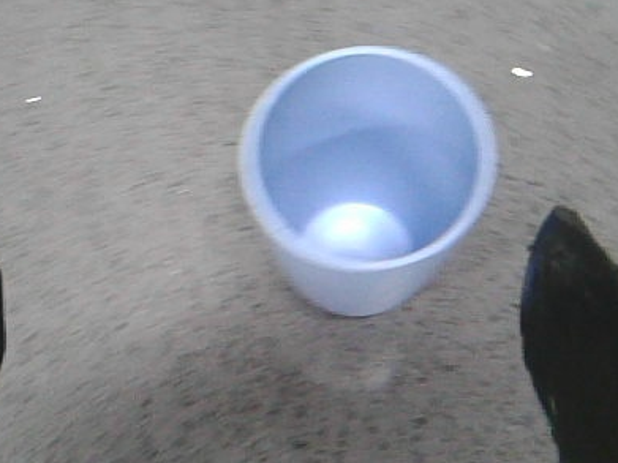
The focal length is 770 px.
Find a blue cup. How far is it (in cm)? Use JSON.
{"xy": [367, 147], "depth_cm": 31.1}
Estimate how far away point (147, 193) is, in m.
0.360
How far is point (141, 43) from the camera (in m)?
0.401
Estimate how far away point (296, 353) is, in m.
0.322
